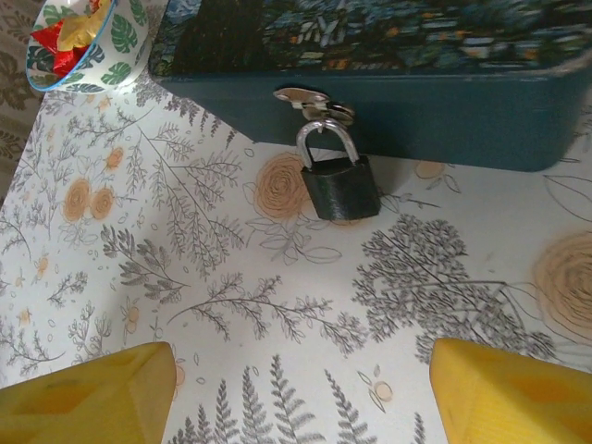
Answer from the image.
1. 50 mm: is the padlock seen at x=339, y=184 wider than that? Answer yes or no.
no
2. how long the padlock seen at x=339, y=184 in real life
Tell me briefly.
Tip to tip, the padlock seen at x=339, y=184 measures about 48 mm.
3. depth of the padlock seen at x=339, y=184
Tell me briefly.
In camera coordinates, the padlock seen at x=339, y=184 has a depth of 159 mm.
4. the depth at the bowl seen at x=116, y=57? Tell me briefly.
Looking through the camera, the bowl seen at x=116, y=57 is about 267 mm away.
